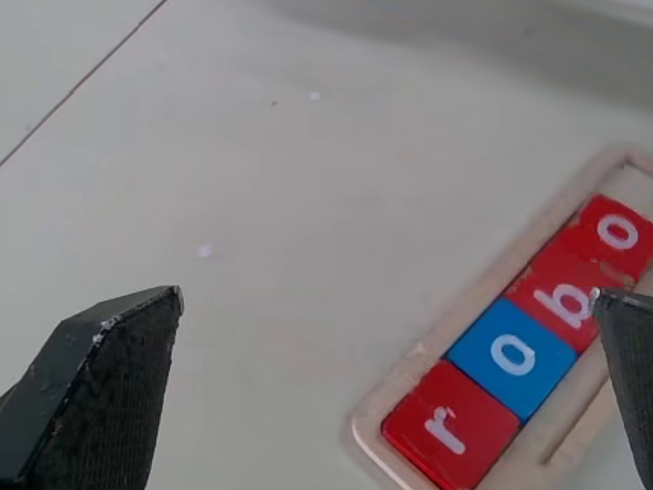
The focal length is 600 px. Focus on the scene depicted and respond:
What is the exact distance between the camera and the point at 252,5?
28.0cm

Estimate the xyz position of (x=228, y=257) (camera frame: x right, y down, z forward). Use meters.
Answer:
(-0.034, 0.004, 0.207)

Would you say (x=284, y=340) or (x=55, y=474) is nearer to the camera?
(x=55, y=474)

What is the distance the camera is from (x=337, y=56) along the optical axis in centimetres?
26.3

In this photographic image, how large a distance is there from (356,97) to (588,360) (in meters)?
0.136

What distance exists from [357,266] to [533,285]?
2.38 inches

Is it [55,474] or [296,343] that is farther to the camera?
[296,343]

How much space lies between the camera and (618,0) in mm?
290

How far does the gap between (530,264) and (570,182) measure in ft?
0.137

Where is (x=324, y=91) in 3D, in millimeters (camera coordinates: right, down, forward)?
(-1, -64, 252)

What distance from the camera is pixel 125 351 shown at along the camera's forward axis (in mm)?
77

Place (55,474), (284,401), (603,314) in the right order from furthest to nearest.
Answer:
1. (284,401)
2. (603,314)
3. (55,474)

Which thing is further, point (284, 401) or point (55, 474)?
point (284, 401)

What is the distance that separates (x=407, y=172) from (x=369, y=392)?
0.291ft

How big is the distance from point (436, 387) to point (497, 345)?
25mm

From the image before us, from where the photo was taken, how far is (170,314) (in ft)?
0.310

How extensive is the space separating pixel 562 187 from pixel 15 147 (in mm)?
209

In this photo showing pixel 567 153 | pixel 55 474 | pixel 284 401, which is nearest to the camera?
pixel 55 474

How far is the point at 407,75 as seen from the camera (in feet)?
0.845

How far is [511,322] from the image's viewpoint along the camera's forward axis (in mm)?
195

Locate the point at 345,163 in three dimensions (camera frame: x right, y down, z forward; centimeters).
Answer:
(0.7, -3.1, 23.1)

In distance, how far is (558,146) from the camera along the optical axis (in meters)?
0.236

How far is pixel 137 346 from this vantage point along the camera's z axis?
0.081 m
